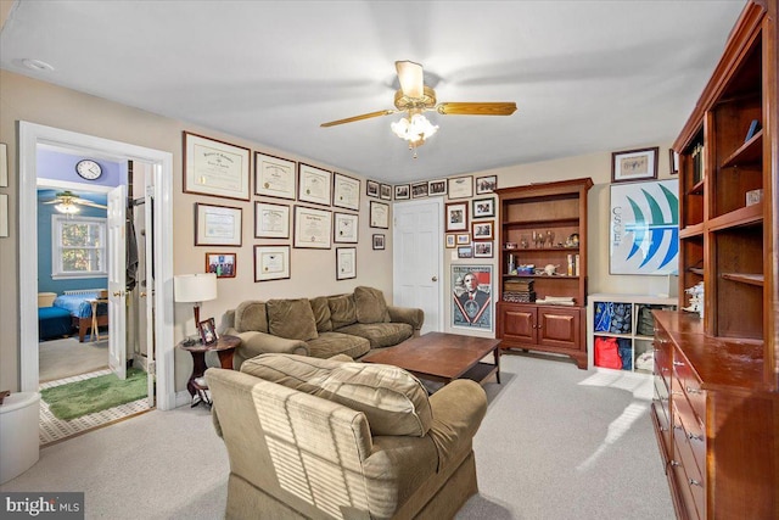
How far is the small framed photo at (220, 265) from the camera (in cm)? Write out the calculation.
Edges: (205, 265), (236, 265)
Real span ≈ 30.2 cm
Span in the image = 236 - 205 = 31 px
Focal length ≈ 360 px
Distance from the camera = focal length × real span / span in the image = 360 × 30.2 / 31 = 350.7 cm
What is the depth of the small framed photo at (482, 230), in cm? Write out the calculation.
Edges: (471, 230), (494, 230)
Real span ≈ 33.4 cm
Span in the image = 494 - 471 = 23 px
Distance from the camera = focal length × real span / span in the image = 360 × 33.4 / 23 = 522.8 cm
